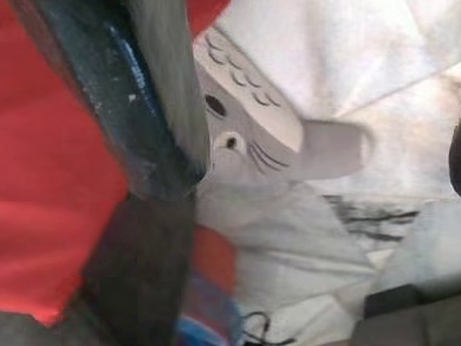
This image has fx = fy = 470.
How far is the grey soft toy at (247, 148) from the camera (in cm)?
83.3
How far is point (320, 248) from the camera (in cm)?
107.0
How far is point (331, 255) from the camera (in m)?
1.082
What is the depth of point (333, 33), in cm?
75.9
